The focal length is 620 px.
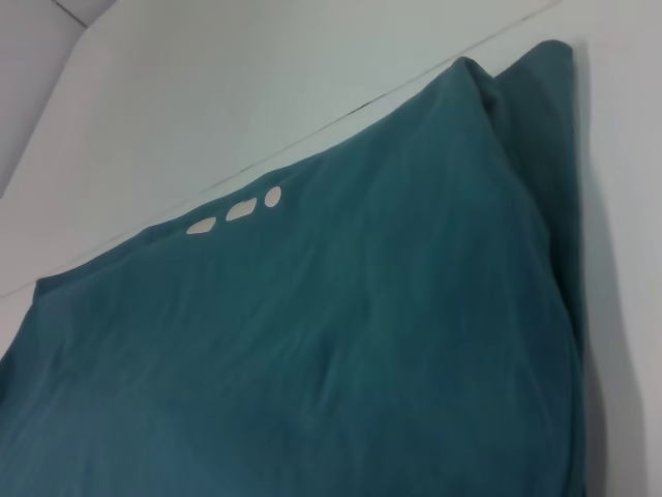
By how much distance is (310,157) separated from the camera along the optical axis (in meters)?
0.426

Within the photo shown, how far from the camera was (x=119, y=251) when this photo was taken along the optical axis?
560mm

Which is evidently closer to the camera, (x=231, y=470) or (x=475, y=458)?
(x=475, y=458)

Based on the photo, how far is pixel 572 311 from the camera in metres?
0.242

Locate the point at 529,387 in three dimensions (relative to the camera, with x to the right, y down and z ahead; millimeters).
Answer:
(70, 50, 230)

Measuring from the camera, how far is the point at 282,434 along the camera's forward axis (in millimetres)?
313

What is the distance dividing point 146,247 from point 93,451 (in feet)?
0.564

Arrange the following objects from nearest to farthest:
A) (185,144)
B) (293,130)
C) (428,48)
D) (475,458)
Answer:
(475,458)
(428,48)
(293,130)
(185,144)

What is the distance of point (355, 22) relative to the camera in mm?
480

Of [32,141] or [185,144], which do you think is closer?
[185,144]

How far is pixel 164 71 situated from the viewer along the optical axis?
0.724 m

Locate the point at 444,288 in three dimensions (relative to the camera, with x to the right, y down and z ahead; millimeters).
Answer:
(49, 17, 286)

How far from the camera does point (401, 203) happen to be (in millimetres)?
338

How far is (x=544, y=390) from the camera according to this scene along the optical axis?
8.85 inches

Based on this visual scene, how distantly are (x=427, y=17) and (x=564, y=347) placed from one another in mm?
268

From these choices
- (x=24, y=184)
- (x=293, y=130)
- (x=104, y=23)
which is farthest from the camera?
(x=104, y=23)

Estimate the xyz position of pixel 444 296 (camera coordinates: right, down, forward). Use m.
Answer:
(0.049, 0.021, 0.284)

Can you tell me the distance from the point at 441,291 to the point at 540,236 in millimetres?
50

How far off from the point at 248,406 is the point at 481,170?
17.5cm

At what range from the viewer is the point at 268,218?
1.389ft

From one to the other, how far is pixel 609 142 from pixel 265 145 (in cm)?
27.1

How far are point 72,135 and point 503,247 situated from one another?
73.9 centimetres

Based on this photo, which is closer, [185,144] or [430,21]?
[430,21]
